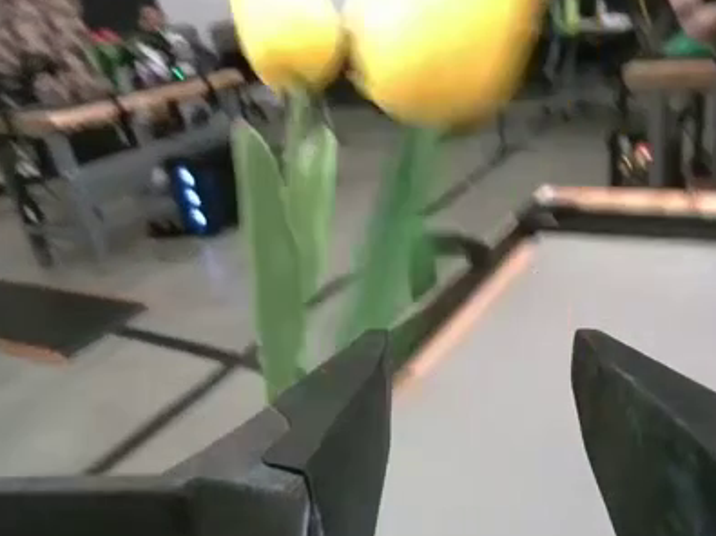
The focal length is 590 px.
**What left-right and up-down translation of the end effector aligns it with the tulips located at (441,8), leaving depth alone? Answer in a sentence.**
The offset is 0.8 cm to the left and 6.2 cm up.

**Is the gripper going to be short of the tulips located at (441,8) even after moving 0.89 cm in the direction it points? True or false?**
true

